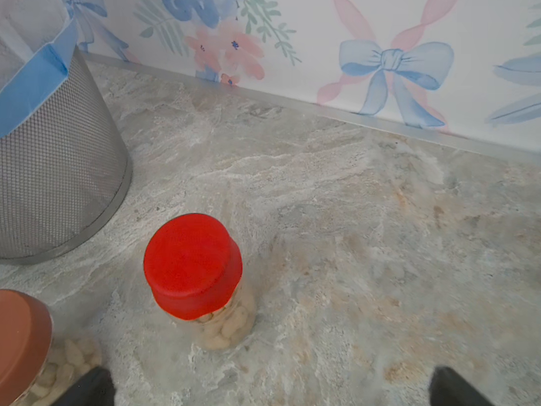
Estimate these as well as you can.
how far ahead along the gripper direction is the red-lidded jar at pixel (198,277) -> about 12.0 centimetres
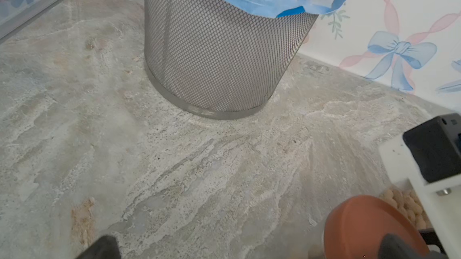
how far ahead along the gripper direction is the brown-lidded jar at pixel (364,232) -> about 7.4 centimetres
